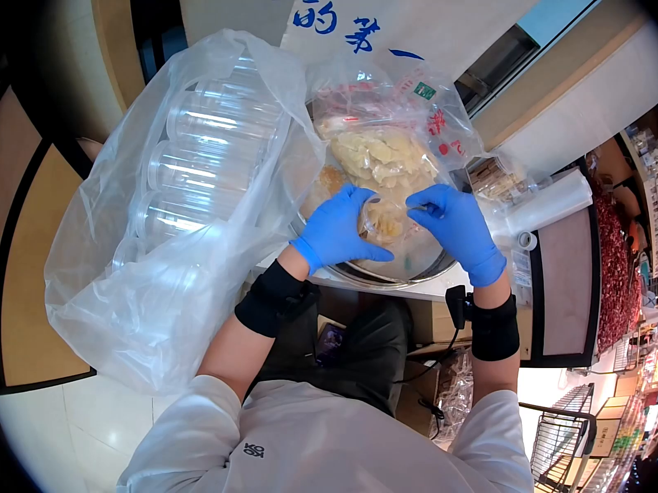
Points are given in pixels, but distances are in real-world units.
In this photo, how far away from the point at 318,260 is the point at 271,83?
0.230m

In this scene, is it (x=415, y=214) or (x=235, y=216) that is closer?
(x=235, y=216)

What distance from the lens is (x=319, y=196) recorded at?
19.41 inches

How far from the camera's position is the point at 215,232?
0.263 meters

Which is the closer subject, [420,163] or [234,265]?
[234,265]

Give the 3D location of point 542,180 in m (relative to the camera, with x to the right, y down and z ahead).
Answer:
(0.682, -0.212, 0.573)

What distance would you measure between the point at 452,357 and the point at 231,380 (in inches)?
22.87

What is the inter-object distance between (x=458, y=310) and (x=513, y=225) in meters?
0.531

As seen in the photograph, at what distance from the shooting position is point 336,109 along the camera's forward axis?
49.4 centimetres

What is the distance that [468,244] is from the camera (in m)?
0.271

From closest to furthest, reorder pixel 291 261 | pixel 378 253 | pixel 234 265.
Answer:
pixel 234 265 < pixel 291 261 < pixel 378 253

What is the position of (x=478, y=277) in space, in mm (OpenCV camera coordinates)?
(184, 39, 272)

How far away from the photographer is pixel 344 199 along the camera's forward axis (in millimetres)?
348

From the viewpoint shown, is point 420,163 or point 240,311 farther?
point 420,163

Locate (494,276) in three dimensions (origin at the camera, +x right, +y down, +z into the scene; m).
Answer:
(0.201, 0.038, 0.259)

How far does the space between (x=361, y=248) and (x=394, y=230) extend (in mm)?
65

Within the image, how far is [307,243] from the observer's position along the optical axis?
329 millimetres

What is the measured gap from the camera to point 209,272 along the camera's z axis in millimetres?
249

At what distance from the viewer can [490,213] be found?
2.125ft

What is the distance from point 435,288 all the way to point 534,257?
45.3cm

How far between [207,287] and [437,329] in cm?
55.2

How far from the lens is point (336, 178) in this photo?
52.2cm

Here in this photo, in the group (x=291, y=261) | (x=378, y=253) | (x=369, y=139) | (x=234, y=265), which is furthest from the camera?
(x=369, y=139)
